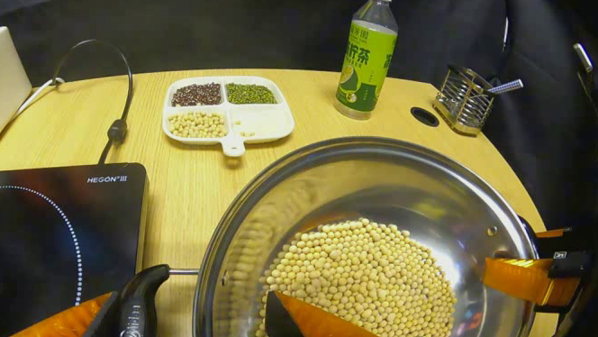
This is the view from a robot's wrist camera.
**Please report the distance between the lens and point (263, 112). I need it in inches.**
Looks like 13.7 inches.

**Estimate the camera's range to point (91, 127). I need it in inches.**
Roughly 11.3 inches.

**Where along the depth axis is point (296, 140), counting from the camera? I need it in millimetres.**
Close to 334 millimetres.

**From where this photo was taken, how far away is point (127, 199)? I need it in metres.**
The depth is 0.172 metres.

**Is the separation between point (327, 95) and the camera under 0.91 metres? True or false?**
True

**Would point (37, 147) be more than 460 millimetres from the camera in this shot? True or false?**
False

